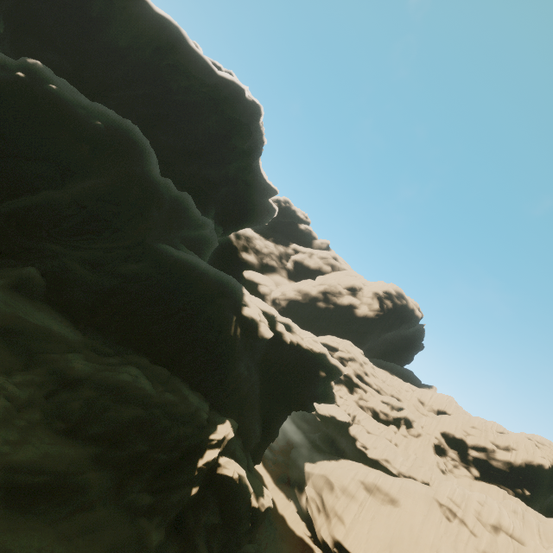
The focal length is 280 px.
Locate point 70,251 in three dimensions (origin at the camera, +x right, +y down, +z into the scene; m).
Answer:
(-15.64, -1.93, 20.98)

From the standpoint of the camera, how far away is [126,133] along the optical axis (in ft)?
70.1

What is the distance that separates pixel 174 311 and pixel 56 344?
849cm

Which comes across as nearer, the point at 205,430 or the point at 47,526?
the point at 47,526

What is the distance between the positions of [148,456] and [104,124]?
21.4 metres

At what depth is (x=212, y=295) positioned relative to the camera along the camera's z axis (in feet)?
85.1

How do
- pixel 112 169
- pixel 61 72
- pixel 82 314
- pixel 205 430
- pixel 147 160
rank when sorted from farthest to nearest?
pixel 61 72 > pixel 147 160 > pixel 112 169 > pixel 82 314 > pixel 205 430

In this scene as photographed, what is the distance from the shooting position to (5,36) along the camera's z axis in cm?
3011

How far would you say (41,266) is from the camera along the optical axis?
1883 cm

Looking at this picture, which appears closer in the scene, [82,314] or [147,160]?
[82,314]

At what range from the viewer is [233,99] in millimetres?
40281

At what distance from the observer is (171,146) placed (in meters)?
37.1

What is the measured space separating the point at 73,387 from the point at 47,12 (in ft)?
134

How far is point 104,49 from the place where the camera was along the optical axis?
33.1 m

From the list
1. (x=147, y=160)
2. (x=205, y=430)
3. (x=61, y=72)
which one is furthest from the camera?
(x=61, y=72)

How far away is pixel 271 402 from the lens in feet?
97.0

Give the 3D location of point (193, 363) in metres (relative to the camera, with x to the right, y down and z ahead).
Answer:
(-6.87, 7.16, 22.80)

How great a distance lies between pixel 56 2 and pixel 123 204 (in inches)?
1152

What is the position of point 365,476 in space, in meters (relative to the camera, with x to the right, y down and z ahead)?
(10.76, 24.30, 33.59)

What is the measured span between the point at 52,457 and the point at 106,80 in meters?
39.4

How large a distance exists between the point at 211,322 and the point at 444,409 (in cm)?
5477

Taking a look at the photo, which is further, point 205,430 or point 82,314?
point 82,314

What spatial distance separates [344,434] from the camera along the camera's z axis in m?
43.8
